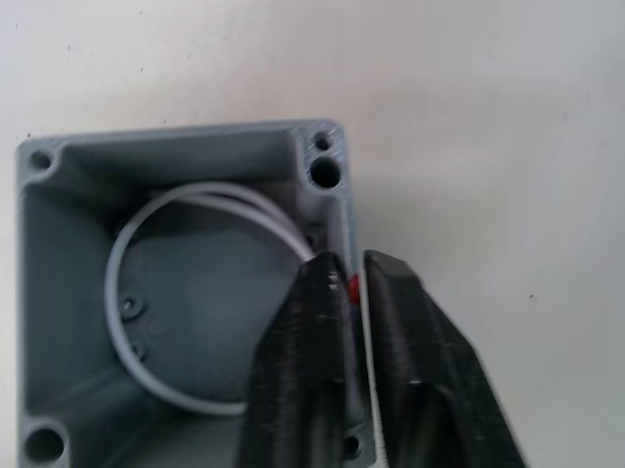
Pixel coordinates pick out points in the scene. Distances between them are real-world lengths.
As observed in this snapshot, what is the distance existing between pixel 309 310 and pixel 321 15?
0.11 meters

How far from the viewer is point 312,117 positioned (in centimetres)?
13.0

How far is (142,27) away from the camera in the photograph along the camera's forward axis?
0.433 feet

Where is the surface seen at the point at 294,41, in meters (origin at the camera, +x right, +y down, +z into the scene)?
(-0.007, -0.067, 0.135)

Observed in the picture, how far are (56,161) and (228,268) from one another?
1.97 inches

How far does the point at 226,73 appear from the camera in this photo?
13.2 cm

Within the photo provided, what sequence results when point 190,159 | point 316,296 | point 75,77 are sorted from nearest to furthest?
point 316,296
point 190,159
point 75,77

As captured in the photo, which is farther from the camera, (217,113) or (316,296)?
(217,113)

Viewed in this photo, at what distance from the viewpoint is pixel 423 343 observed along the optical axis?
6.4 cm

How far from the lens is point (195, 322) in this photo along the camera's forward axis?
0.365 ft

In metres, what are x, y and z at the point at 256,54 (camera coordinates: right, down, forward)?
(-0.020, -0.062, 0.133)

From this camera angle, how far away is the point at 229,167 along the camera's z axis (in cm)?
10.3

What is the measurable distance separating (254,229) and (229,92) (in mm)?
52

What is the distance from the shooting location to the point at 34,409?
7.9cm

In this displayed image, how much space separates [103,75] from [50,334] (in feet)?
0.29

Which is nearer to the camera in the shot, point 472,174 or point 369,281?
point 369,281

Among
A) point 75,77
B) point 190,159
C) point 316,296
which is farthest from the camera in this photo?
point 75,77

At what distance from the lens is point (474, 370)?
0.205 feet

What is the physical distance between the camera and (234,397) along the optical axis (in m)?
0.11

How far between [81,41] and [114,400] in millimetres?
117

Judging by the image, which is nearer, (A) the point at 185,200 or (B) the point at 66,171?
(B) the point at 66,171

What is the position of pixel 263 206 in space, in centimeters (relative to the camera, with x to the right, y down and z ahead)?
(-1.4, -0.8, 11.0)

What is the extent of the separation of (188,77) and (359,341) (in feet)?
0.34
